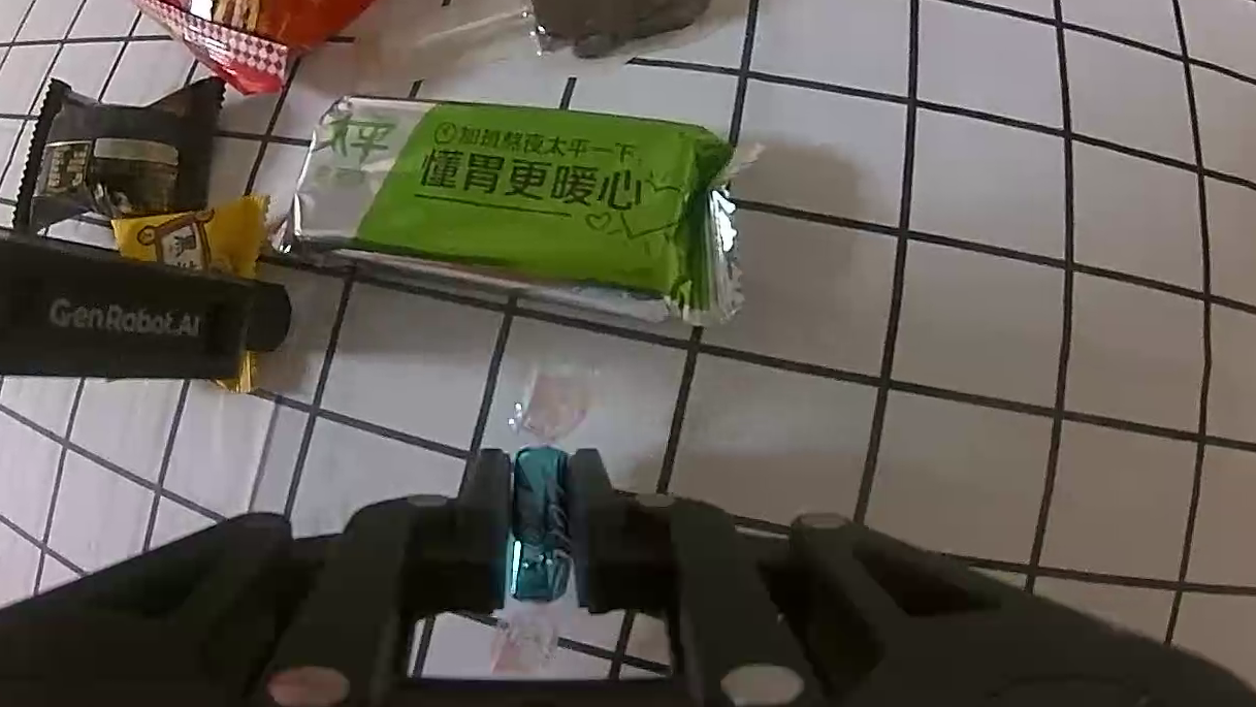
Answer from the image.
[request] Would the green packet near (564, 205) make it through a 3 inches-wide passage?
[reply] Yes
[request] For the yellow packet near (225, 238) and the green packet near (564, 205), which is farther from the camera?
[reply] The yellow packet
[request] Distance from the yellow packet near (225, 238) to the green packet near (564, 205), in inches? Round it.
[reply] 4 inches
